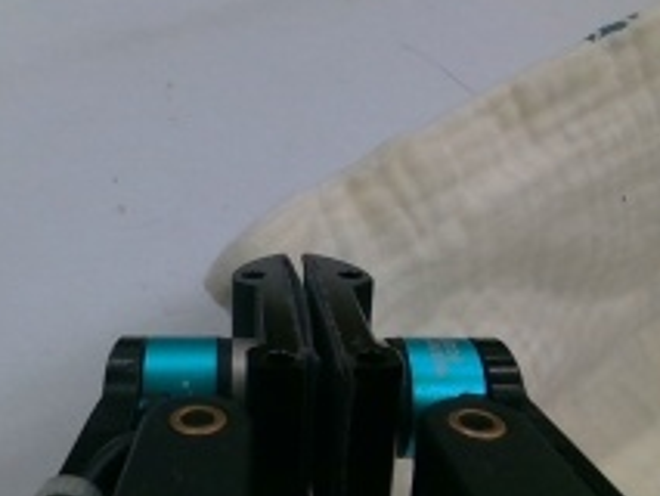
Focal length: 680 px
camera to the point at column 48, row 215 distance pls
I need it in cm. About 19.2 centimetres.
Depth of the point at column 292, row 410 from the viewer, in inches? About 3.2 inches.
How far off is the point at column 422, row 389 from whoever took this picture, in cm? About 8.4 centimetres.
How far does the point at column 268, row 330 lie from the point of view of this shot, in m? About 0.087 metres.
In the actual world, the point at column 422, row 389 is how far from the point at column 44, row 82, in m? About 0.198 metres.
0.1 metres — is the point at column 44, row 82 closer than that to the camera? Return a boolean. False
